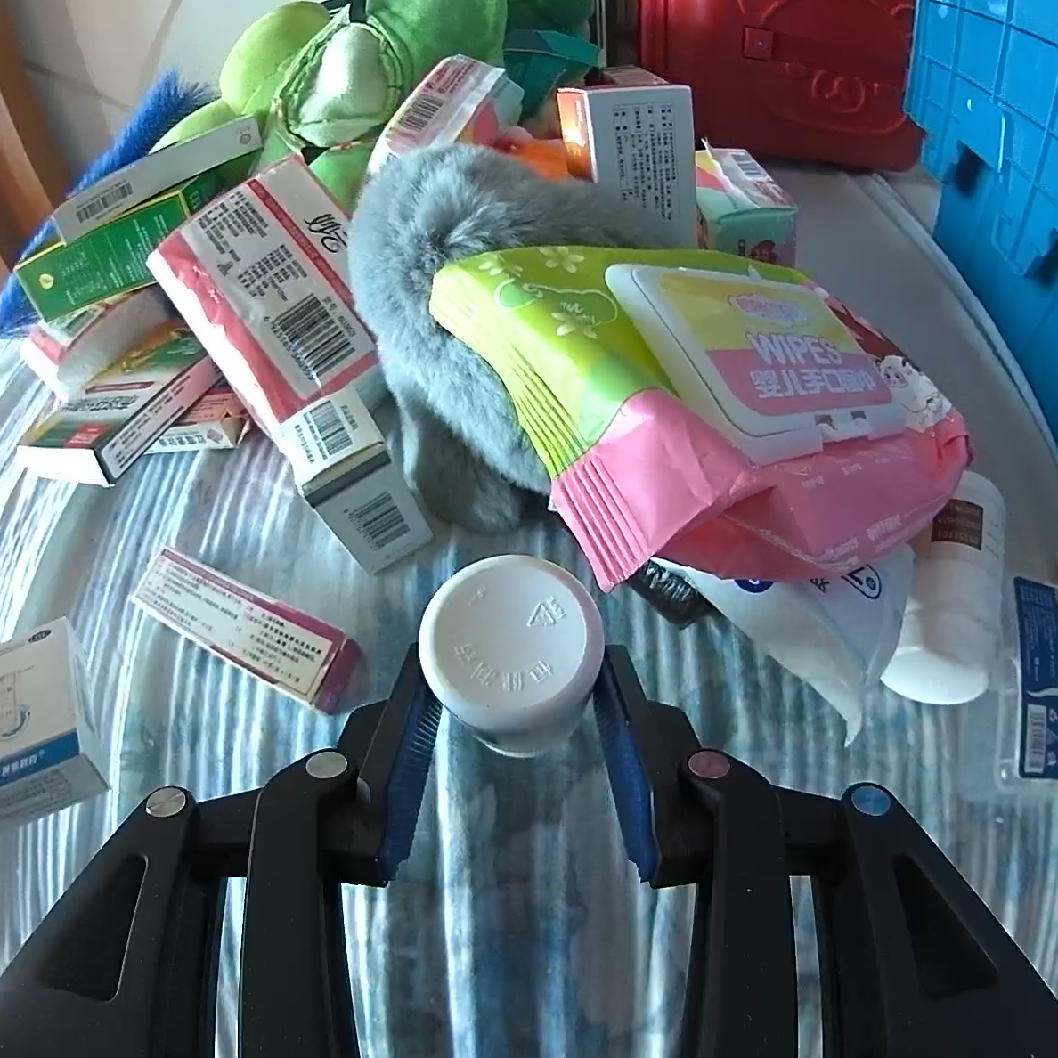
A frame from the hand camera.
Measure the width of the white bottle from the image. A rough figure will do. Tell me briefly.
I'd estimate 3 centimeters.
How far is the white bottle from me, looking through this camera? A rough figure will do. Tell me briefly.
Looks like 9 centimeters.
Checking: how far is the wipes pack from my camera right now? A rough figure will do. Tell me briefly.
It's 11 centimeters away.
